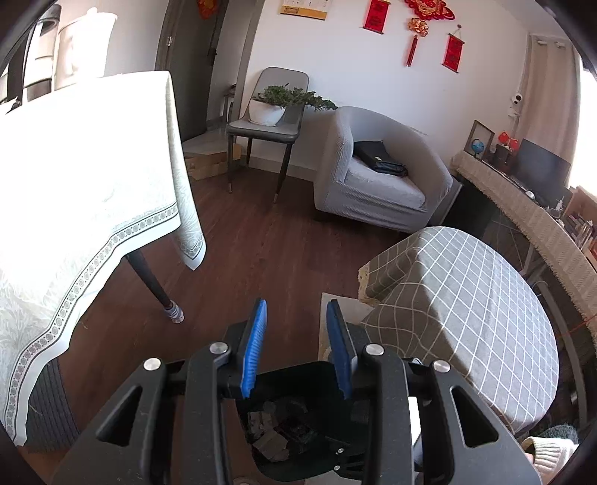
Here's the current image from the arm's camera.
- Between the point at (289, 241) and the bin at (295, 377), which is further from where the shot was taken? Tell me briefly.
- the point at (289, 241)
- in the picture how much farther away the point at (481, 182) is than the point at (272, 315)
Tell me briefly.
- Something like 34.0 cm.
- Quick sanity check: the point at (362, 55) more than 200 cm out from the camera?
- nope
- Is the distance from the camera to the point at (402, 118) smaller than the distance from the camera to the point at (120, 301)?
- nope
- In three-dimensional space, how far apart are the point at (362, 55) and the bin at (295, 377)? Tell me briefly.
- Just about 177.7 cm.
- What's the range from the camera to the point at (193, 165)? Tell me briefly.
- Depth: 145.6 cm.
